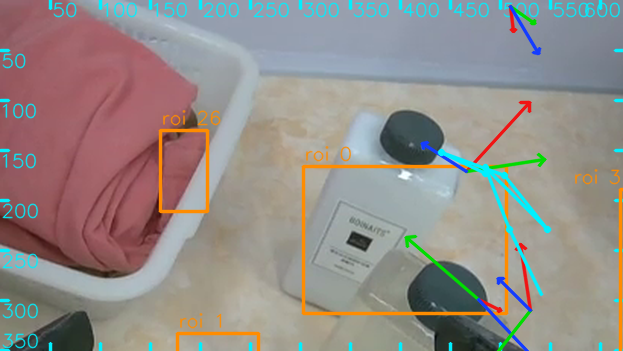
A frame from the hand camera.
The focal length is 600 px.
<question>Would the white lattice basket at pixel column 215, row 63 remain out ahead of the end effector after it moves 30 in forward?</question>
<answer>no</answer>
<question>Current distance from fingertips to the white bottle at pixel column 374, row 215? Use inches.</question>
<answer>9.5 in</answer>
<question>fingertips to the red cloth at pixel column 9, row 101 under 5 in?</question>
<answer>no</answer>
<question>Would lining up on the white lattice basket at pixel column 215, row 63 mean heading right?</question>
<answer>no</answer>
